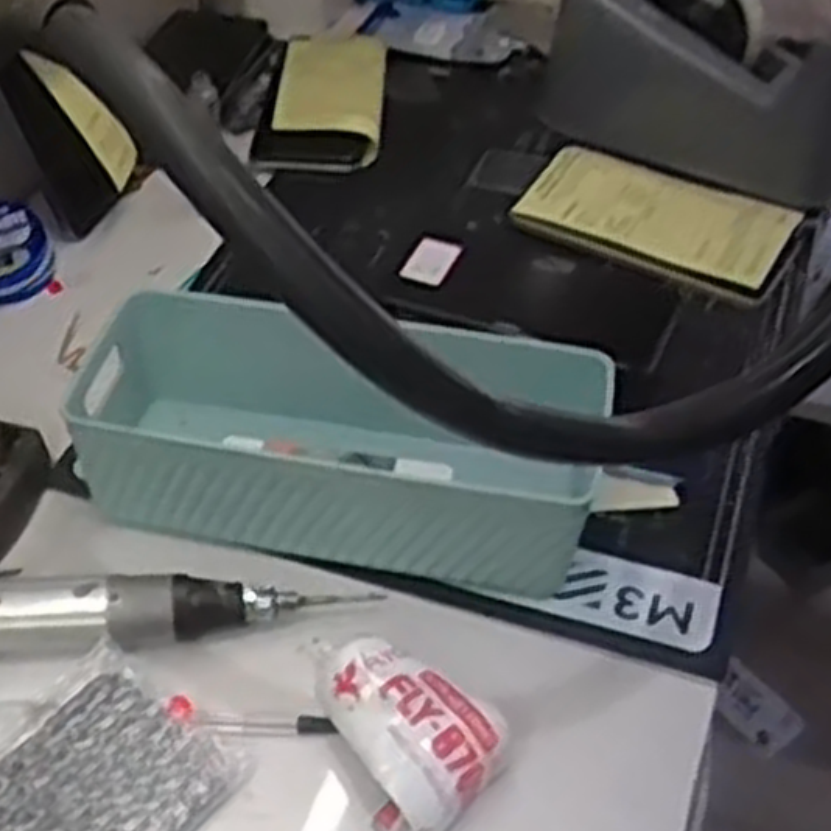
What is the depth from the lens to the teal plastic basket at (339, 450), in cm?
58.6
